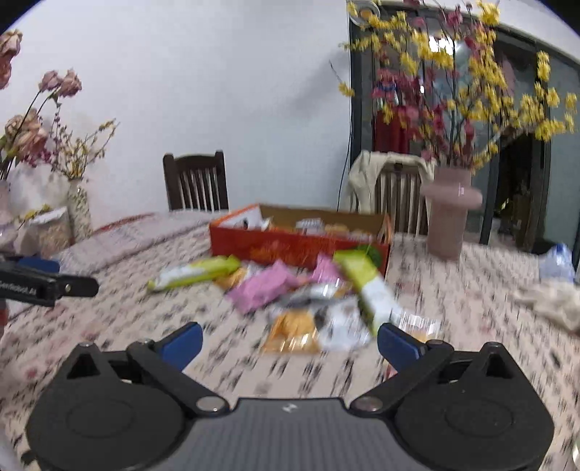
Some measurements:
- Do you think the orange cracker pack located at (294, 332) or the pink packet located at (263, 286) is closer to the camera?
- The orange cracker pack
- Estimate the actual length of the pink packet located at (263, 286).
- 8.9 centimeters
